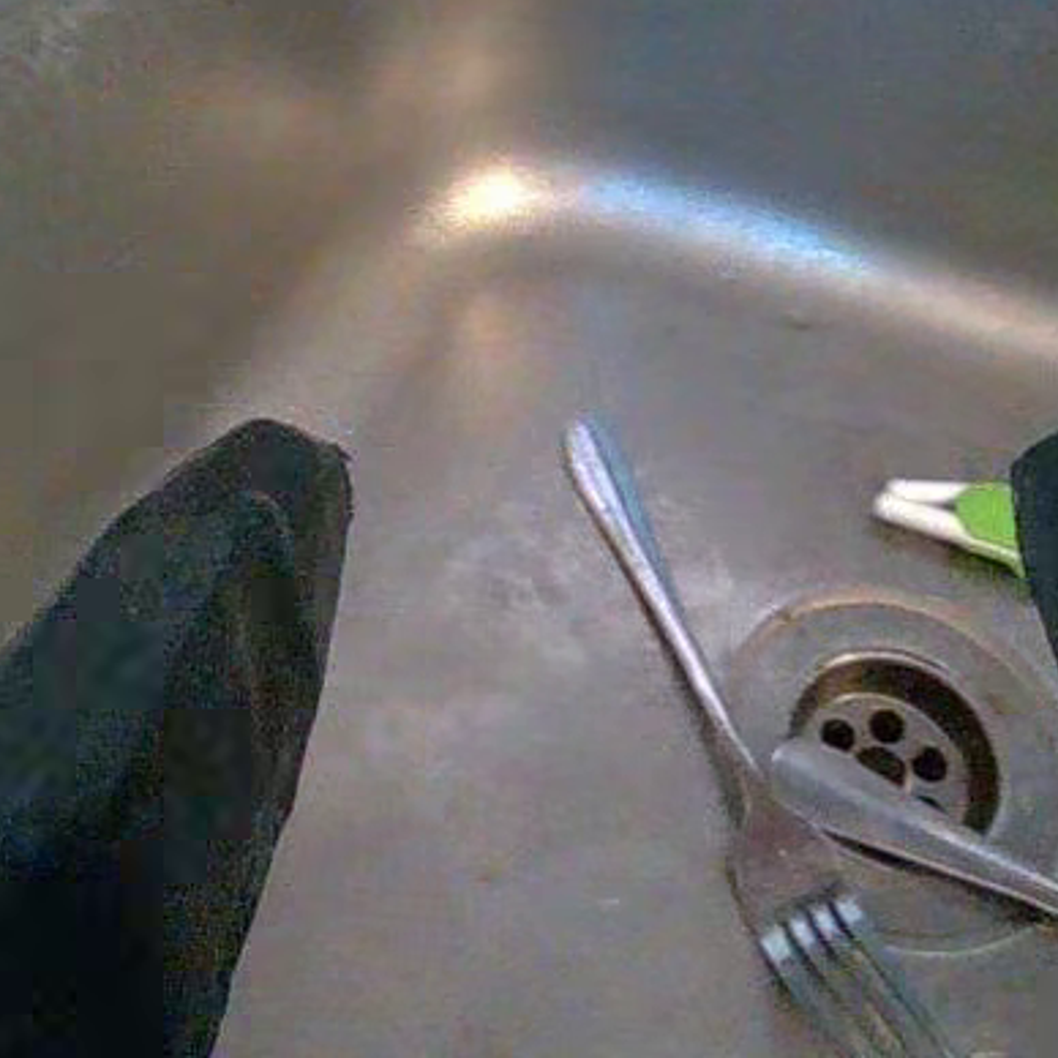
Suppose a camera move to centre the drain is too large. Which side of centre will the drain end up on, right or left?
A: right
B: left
B
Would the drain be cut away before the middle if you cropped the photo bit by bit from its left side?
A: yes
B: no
B
